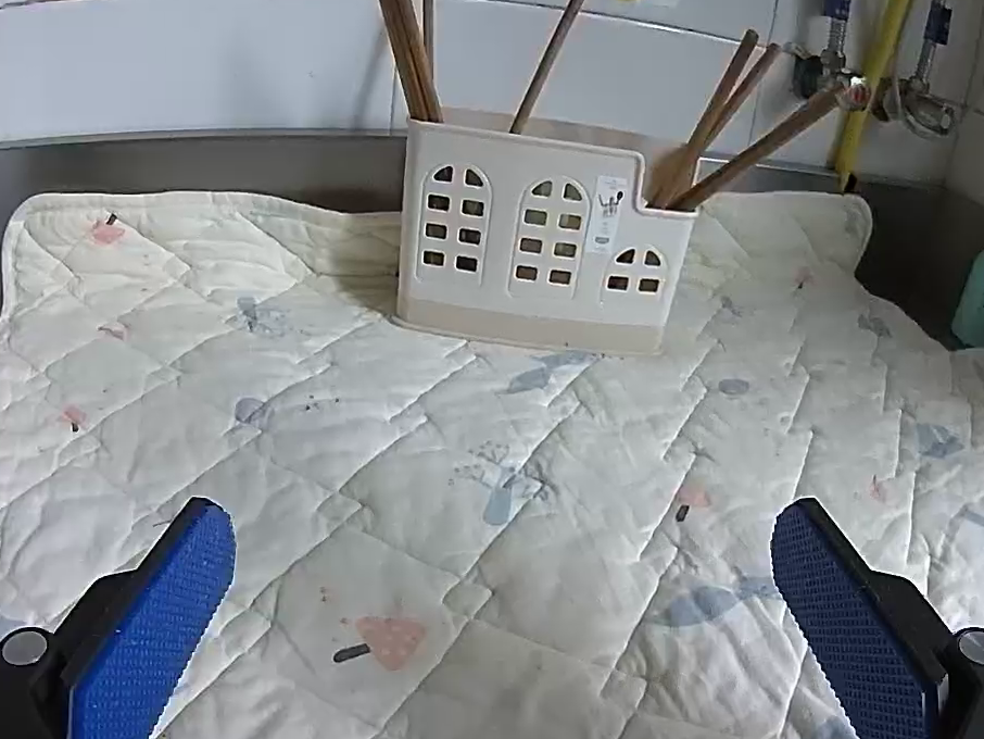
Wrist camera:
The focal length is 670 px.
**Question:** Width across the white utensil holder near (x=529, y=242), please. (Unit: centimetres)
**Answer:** about 18.7 centimetres

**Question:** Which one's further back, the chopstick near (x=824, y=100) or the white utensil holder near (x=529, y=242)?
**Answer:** the white utensil holder

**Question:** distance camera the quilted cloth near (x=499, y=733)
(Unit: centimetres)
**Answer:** about 20.6 centimetres

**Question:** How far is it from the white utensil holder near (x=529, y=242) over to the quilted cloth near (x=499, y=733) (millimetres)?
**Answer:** about 295 millimetres

